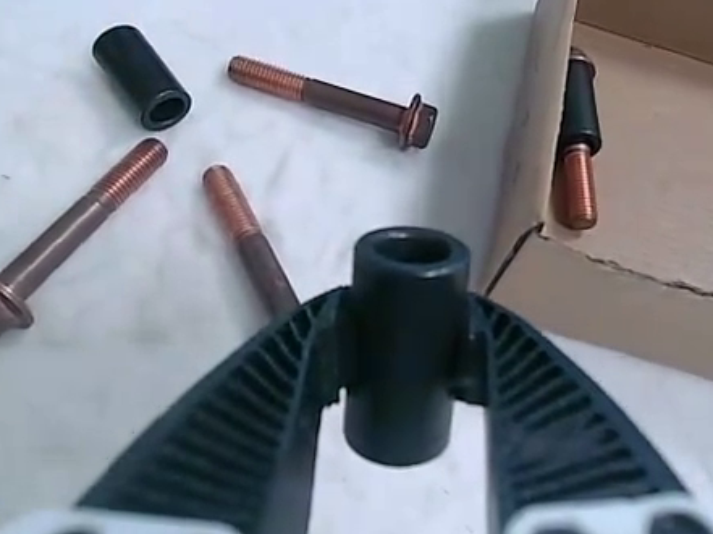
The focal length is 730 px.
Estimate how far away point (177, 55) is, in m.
0.262
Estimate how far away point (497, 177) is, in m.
0.262
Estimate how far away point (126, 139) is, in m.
0.238
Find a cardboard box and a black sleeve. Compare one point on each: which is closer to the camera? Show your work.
Cardboard box: pixel (676, 316), depth: about 20.6 cm
Black sleeve: pixel (408, 355), depth: about 12.3 cm
Depths: 12.3 < 20.6
Closer: black sleeve
